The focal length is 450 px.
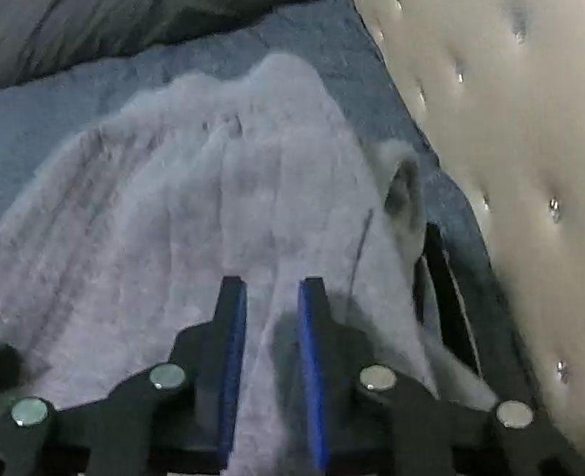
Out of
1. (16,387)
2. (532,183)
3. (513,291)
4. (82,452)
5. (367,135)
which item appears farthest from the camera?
(367,135)

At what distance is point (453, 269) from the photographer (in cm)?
43.8

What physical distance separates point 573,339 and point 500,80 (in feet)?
0.71

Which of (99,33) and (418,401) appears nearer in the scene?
(418,401)

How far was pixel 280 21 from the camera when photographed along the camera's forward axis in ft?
2.66

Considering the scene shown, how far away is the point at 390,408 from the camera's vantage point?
0.254 ft

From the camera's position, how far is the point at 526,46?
0.904 feet

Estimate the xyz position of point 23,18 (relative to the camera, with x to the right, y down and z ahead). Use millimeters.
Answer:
(-617, -483, 800)

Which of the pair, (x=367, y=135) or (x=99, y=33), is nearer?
(x=367, y=135)

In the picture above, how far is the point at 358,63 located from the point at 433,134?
0.22 m

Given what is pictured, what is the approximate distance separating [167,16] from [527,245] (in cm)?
78.1

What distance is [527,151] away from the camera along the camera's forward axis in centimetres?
31.7

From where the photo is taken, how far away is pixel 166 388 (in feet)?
0.26

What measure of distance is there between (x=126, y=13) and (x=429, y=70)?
638 millimetres

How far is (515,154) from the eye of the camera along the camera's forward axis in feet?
1.11

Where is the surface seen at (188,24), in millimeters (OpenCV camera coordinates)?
(-210, -428, 816)

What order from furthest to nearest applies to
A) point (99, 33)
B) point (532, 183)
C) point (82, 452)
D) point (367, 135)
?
point (99, 33)
point (367, 135)
point (532, 183)
point (82, 452)

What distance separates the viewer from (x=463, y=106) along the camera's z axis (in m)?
0.43

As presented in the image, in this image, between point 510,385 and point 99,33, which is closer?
point 510,385

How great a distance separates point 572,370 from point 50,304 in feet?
1.17

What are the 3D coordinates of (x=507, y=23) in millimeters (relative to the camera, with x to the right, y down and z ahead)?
(171, -161, 292)

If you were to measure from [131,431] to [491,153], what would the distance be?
0.40 metres

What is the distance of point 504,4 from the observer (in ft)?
0.94
